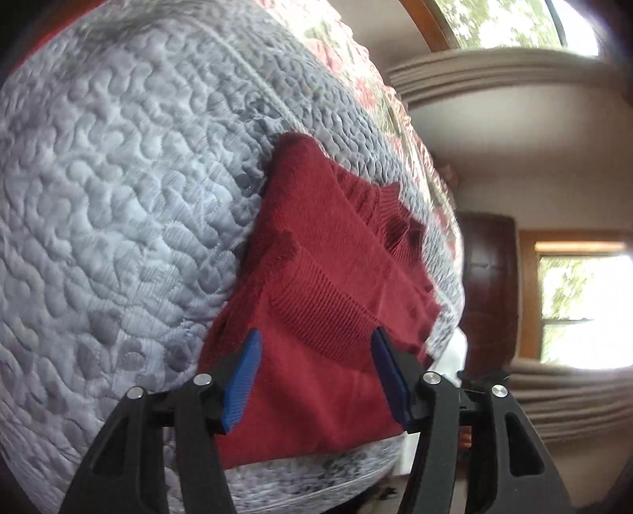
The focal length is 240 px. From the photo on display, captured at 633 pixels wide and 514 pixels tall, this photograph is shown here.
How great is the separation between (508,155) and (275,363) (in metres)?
2.295

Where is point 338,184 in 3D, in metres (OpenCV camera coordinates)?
(0.027, -0.105, 0.285)

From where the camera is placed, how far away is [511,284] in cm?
126.1

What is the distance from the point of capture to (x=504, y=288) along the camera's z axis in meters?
1.276

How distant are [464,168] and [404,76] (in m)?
1.050

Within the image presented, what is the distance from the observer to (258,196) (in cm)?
21.5

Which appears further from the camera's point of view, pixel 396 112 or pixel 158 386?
pixel 396 112

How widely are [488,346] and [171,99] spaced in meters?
1.690

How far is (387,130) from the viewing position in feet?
2.977

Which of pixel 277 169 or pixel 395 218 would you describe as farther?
pixel 395 218

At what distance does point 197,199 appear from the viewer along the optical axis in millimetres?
163

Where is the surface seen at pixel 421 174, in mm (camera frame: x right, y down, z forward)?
(559, -510, 1143)

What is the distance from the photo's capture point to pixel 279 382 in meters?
0.214

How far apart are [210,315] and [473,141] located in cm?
213.2

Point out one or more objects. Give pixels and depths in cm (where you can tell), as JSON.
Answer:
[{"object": "grey quilted bedspread", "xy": [118, 205], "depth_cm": 11.9}, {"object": "ribbed collar", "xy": [383, 210], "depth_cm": 35.7}, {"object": "dark wooden door", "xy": [490, 284], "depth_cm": 133.2}, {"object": "window", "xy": [586, 305]}, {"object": "red knitted sweater", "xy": [328, 300], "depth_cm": 25.1}]

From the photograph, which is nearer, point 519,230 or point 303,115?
point 303,115

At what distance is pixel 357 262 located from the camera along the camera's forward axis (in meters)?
0.315

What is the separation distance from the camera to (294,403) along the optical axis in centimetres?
22.6
